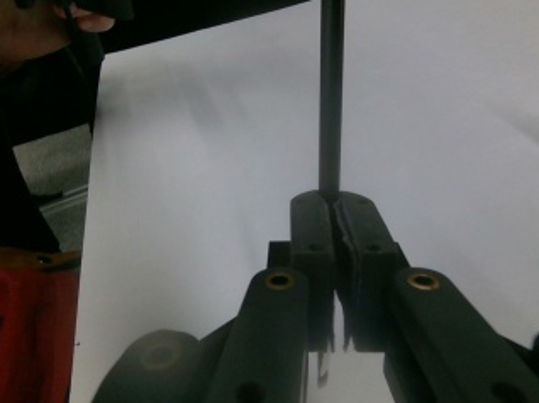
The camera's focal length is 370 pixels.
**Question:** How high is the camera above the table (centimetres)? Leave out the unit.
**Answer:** 18

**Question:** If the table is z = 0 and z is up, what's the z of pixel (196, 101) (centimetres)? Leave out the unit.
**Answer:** 0

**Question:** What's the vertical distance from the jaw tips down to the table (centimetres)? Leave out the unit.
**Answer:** 10

